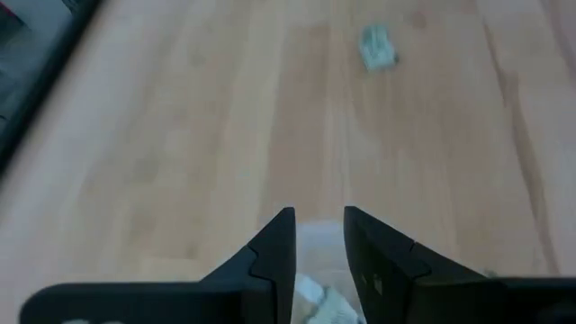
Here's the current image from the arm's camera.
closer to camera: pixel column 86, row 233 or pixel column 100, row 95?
Pixel column 86, row 233 is nearer.
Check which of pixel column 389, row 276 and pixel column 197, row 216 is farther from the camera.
Farther: pixel column 197, row 216
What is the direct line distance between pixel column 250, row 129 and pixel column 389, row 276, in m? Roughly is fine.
roughly 0.22 m
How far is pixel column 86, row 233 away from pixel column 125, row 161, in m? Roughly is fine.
Roughly 0.07 m in a straight line.
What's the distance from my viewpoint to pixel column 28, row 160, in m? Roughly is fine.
Its depth is about 0.33 m.
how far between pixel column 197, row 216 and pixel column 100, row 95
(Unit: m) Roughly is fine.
Approximately 0.22 m.
